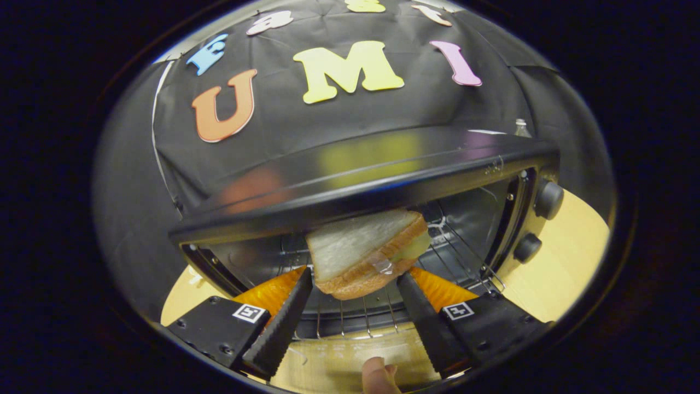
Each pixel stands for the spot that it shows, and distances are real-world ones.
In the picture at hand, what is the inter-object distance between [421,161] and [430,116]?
556 millimetres

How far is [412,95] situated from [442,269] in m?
0.58

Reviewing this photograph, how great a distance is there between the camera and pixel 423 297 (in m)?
0.09

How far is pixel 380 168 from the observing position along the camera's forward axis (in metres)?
0.08

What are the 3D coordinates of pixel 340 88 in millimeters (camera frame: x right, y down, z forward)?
(-43, -429, 466)

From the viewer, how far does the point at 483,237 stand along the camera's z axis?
15.0 cm

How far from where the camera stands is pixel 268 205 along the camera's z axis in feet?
0.23

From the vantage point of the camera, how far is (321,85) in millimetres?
461

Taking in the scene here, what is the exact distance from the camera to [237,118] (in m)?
0.46

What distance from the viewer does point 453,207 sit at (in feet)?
0.69

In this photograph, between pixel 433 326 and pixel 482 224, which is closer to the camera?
pixel 433 326

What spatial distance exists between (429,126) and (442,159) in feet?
1.77

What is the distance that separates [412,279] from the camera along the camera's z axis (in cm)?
11.7

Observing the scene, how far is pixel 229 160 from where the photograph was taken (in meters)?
0.50

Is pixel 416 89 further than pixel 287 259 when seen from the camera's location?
Yes

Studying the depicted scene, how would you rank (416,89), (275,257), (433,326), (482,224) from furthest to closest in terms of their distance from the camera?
(416,89)
(275,257)
(482,224)
(433,326)

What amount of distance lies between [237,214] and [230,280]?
89 millimetres

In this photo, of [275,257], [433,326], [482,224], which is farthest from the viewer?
[275,257]

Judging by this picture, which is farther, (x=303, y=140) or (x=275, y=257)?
(x=303, y=140)

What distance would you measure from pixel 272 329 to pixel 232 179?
62.5cm

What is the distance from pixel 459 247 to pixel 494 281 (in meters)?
0.08

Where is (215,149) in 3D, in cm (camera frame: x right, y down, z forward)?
(-50.8, -22.8, 47.7)

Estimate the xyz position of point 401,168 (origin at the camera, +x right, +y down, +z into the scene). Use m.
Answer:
(0.021, -0.018, 0.076)
